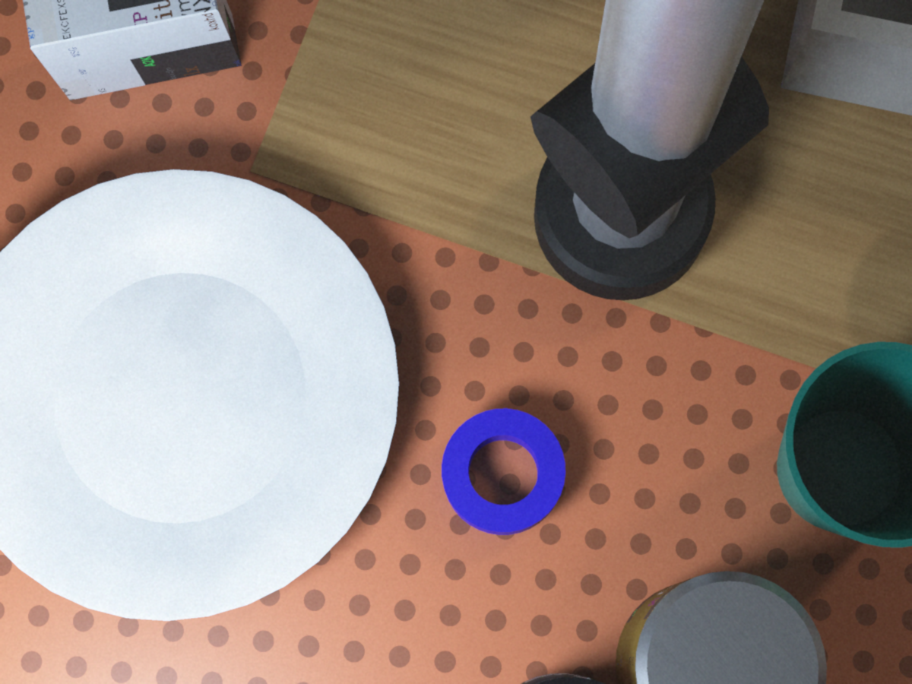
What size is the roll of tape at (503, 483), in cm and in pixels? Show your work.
Actual size ≈ 5.7 cm
Edge pixels: (503, 409), (503, 534)
Size in pixels = 534 - 409 = 125 px
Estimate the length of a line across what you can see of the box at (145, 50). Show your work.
Actual size ≈ 9.7 cm
Edge pixels: (32, 50), (238, 50)
Size in pixels = 238 - 32 = 206 px
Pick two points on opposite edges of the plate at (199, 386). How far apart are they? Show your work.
Actual size ≈ 20.5 cm
Edge pixels: (199, 171), (199, 616)
Size in pixels = 616 - 171 = 445 px
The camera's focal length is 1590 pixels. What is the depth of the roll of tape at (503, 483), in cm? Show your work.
Distance = focal length × actual size / size in pixels = 1590 × 5.7 / 125 = 72.5 cm
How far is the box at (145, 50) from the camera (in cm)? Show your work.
Distance = focal length × actual size / size in pixels = 1590 × 9.7 / 206 = 74.9 cm
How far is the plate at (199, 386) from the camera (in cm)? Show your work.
Distance = focal length × actual size / size in pixels = 1590 × 20.5 / 445 = 73.2 cm
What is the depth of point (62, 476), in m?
0.739
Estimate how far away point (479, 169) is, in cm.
76.8
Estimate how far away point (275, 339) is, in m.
0.752
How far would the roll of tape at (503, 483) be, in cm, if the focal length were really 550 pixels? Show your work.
Distance = focal length × actual size / size in pixels = 550 × 5.7 / 125 = 25.1 cm
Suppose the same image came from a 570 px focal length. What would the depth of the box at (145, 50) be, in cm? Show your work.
Distance = focal length × actual size / size in pixels = 570 × 9.7 / 206 = 26.8 cm
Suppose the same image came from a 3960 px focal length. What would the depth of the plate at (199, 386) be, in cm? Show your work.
Distance = focal length × actual size / size in pixels = 3960 × 20.5 / 445 = 182.4 cm
